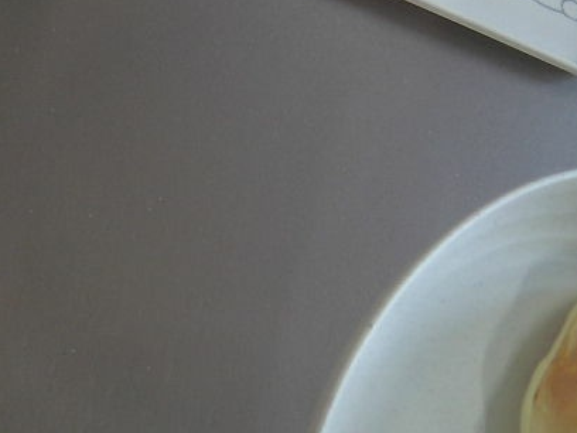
Determine whether point (381, 238) or point (31, 300) is closer to the camera.
point (31, 300)
How far is point (381, 238) away from point (31, 300)?
roughly 6.9 inches
Report the depth value at point (255, 217).
roughly 12.5 inches
Estimate the distance between the camera and point (279, 241).
roughly 12.7 inches
need distance point (457, 38) to point (255, 217)
roughly 6.2 inches
Could you estimate how far point (457, 38) is from the camera?
roughly 14.7 inches
